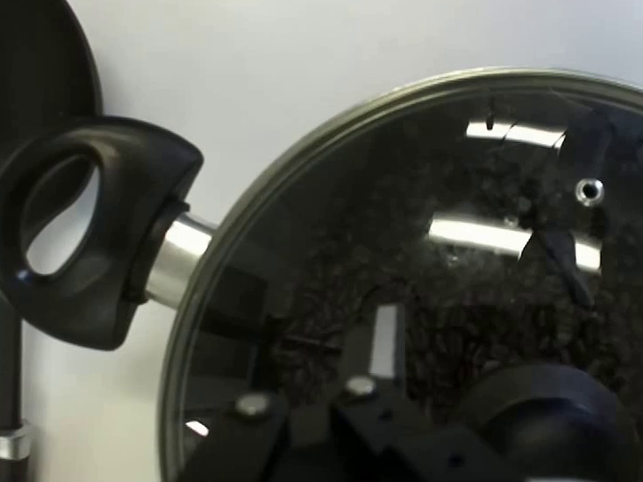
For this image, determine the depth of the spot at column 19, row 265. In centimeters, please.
24.4 centimetres
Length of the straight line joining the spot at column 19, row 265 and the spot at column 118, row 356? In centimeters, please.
11.8 centimetres
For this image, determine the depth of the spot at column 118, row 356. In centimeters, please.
35.1 centimetres
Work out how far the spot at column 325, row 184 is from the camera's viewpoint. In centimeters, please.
23.0 centimetres
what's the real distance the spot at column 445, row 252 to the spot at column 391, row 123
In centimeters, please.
4.8 centimetres
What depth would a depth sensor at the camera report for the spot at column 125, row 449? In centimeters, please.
35.1 centimetres
